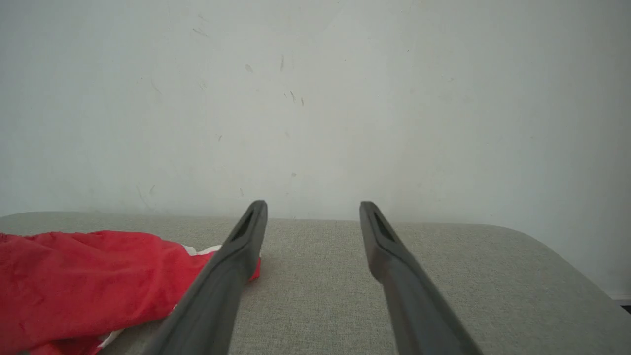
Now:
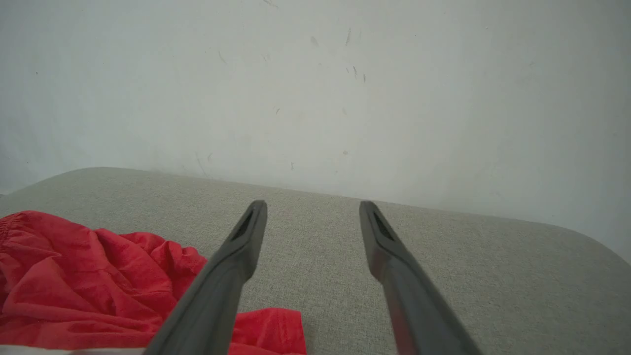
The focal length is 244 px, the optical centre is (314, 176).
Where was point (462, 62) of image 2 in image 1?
[390, 83]
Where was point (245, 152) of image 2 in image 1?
[190, 181]
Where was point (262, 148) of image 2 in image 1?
[208, 176]
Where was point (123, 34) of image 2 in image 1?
[46, 67]
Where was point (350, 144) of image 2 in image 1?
[297, 165]
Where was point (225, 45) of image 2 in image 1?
[157, 74]
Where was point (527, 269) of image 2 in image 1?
[463, 275]
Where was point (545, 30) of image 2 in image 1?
[458, 50]
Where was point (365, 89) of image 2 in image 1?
[305, 112]
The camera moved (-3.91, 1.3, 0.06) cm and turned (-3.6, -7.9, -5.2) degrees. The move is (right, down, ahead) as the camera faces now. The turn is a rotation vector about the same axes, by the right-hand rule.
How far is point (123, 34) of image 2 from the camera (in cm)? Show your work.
Match in image 1: (46, 67)
Lens distortion: too large to triangulate
Estimated depth ≈ 54.1 cm
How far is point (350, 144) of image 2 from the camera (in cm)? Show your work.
Match in image 1: (297, 165)
Lens distortion: small
With the camera's turn undone = (297, 165) rotated by (3.6, 7.9, 5.2) degrees = (332, 150)
Parallax in x = 332 - 350 = -18 px
Pixels from centre = 332 - 314 = 18 px
Depth = (focal length * move right - pixels from centre * move ahead) / parallax = (244 * (-3.91) - 18 * 0.06) / (-18) = (-954.04 - 1.08) / (-18) = -955.12 / (-18) = 53.1 cm
